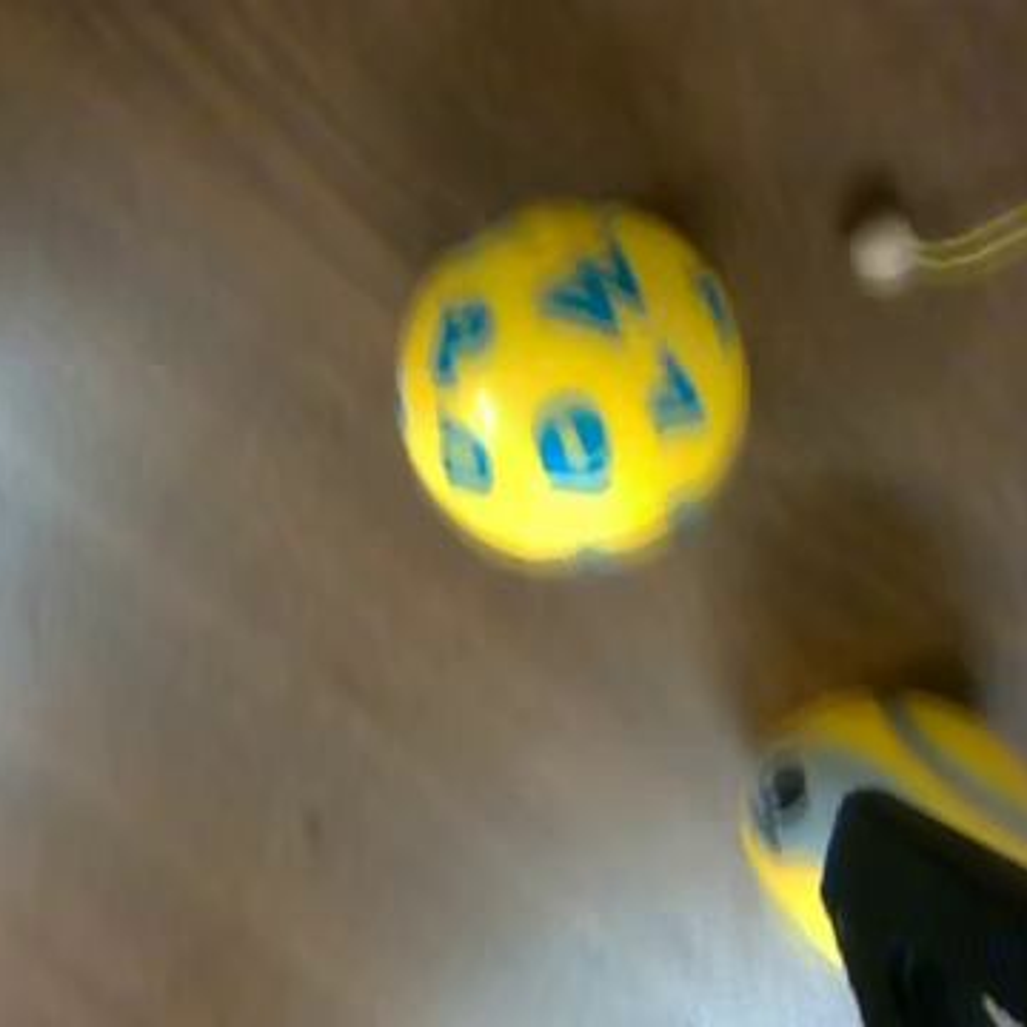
Exceeds 3 centimetres in width: the yellow ball near (574, 372)? Answer yes or no. yes
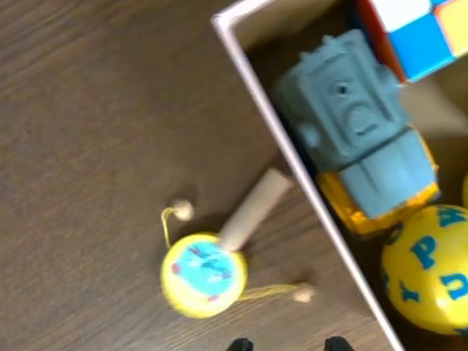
Exceeds 2 centimetres in width: the toy vehicle near (363, 146)? Answer yes or no. yes
